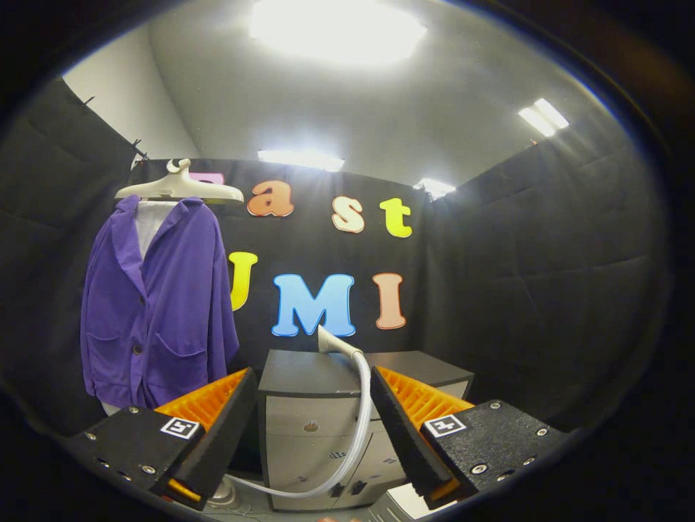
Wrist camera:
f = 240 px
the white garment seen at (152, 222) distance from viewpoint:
396 millimeters
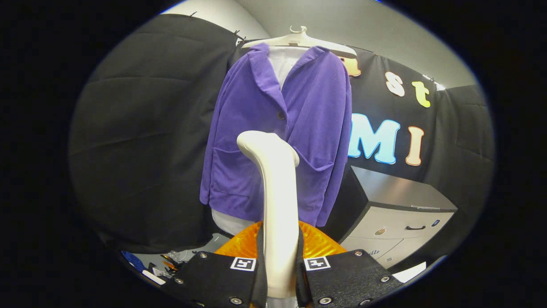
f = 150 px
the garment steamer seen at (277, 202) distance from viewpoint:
117 millimeters
